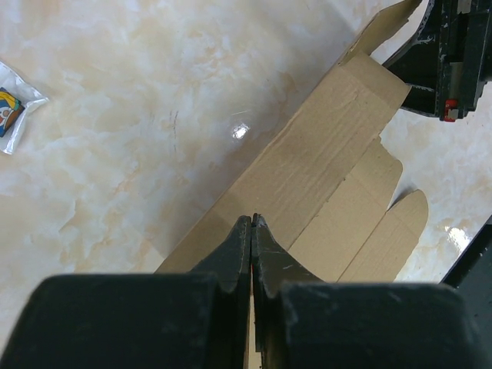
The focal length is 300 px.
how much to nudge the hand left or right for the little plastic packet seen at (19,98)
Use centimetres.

My estimate is 16.3 cm left.

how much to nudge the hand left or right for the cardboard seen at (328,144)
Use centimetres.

My estimate is 4.7 cm right.

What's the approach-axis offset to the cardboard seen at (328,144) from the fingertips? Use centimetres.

Looks like 5.7 cm.

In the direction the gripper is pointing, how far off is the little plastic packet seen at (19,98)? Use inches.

3.8 in more.

